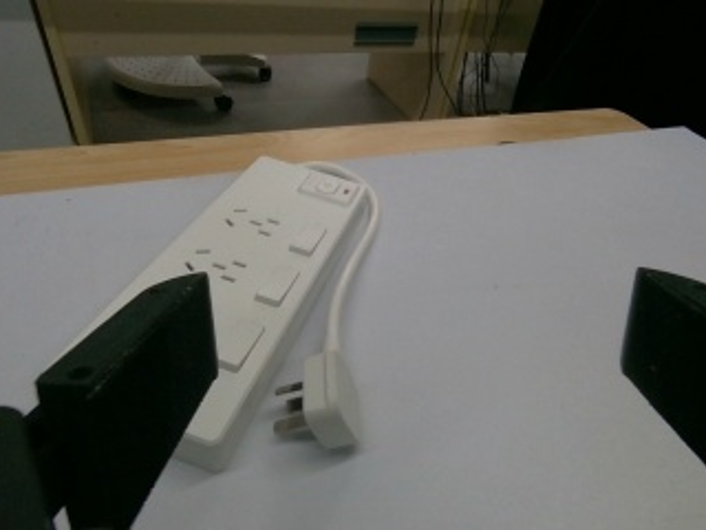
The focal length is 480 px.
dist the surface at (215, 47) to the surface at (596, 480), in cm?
137.6 cm
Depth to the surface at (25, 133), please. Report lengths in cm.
128.5 cm
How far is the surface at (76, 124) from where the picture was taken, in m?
1.324 m
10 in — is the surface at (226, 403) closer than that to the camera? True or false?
True
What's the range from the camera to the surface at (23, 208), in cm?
32.7 cm
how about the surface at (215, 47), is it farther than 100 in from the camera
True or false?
False
